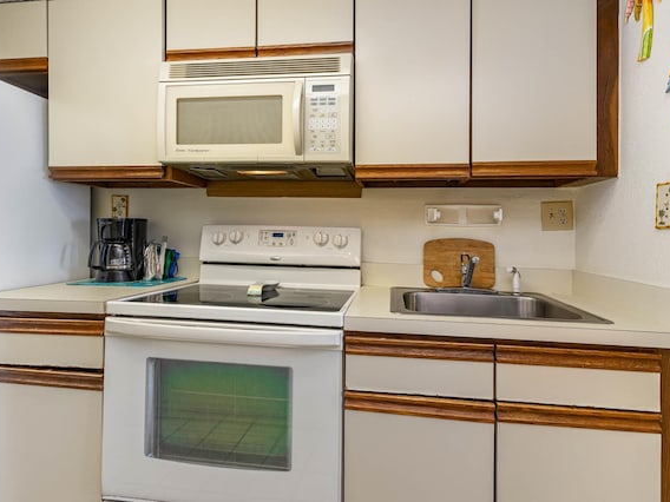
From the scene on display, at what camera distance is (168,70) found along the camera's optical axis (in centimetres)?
142

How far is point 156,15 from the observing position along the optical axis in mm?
1457

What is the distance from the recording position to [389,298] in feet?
4.55

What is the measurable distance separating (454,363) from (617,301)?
0.63 meters

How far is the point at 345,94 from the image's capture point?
50.7 inches

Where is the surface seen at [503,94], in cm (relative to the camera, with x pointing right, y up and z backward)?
(58, 54, -128)

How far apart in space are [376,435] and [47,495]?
1.15m

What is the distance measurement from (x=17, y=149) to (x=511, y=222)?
79.7 inches

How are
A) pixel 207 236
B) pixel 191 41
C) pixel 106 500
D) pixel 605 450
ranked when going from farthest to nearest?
pixel 207 236 > pixel 191 41 > pixel 106 500 > pixel 605 450

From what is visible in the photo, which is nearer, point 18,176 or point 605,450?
point 605,450

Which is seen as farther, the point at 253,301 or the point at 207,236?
the point at 207,236

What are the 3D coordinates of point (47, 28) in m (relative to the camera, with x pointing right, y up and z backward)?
(-1.17, 0.90, -1.54)

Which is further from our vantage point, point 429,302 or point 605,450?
point 429,302

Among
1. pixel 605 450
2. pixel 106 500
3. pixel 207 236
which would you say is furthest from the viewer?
pixel 207 236

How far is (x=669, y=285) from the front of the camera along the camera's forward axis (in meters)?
0.98

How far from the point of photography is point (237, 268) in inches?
68.2

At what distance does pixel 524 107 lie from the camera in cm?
127

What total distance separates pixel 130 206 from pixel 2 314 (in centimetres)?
75

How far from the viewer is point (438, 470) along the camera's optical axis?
1.04 meters

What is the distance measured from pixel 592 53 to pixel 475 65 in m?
0.38

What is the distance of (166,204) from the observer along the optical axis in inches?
73.5

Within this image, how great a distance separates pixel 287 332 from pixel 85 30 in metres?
1.47

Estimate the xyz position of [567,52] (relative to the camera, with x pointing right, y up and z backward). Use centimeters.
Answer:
(78, 67, -125)
